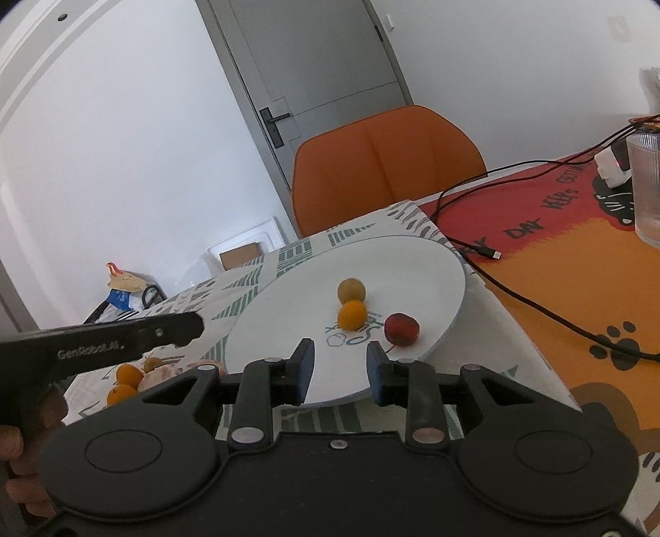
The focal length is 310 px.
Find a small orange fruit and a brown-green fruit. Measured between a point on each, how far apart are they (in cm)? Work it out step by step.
Small orange fruit: at (351, 316), depth ~ 25.3 cm
Brown-green fruit: at (351, 289), depth ~ 27.3 cm
Offset across the image ~ 2.1 cm
Depth offset = 27.3 - 25.3 = 2.0 cm
Straight-line distance = sqrt(offset across the image**2 + depth offset**2) = sqrt(2.1**2 + 2.0**2) = 2.9 cm
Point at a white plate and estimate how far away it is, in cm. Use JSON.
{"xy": [413, 276], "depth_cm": 26.8}
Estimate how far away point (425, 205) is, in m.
0.475
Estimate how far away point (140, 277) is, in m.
1.767
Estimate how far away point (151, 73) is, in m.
1.259
